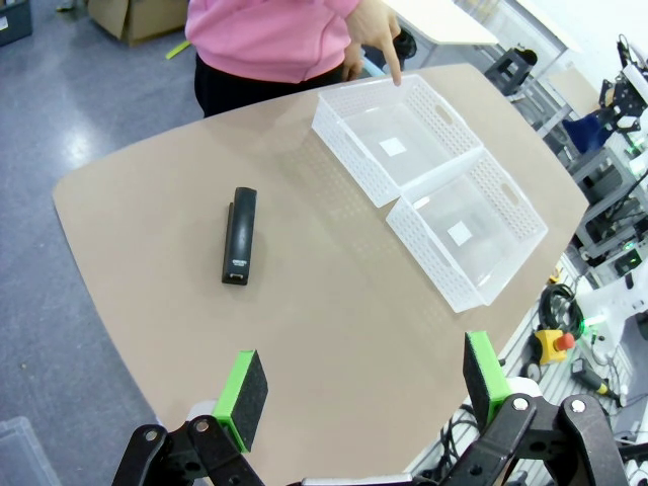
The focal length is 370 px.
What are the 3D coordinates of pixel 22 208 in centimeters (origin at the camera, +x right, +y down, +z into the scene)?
(-128.7, -17.2, 118.1)

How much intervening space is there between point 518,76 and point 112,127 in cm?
311.7

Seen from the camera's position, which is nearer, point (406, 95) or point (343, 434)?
point (343, 434)

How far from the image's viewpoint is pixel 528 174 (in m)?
0.84

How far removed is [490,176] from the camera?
0.69 m

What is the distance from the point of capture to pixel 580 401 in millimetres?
81

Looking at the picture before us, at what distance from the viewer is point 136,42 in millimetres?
1774

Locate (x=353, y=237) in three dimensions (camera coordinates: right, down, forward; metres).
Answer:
(0.044, -0.017, 0.555)

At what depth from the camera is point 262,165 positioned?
1.819 feet

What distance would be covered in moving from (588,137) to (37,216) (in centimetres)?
181.2

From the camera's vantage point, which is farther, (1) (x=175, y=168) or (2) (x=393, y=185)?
(2) (x=393, y=185)

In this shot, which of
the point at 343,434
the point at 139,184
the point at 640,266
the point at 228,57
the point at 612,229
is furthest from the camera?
the point at 612,229

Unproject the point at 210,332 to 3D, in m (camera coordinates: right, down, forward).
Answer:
(-0.137, 0.101, 0.418)

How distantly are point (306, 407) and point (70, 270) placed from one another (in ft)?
3.98

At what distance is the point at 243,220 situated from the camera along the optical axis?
1.438 feet

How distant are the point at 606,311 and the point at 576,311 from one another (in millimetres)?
93

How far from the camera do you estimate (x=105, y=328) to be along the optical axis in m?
0.37

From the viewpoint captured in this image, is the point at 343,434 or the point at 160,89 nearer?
the point at 343,434

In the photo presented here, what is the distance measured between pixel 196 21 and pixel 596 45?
3.57 m

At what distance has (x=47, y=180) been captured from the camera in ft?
4.19

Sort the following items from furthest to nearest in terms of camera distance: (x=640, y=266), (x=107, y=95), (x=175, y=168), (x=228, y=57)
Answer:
1. (x=107, y=95)
2. (x=640, y=266)
3. (x=228, y=57)
4. (x=175, y=168)

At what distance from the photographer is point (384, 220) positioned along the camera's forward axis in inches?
23.28

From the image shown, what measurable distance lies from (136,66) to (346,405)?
2.10 m
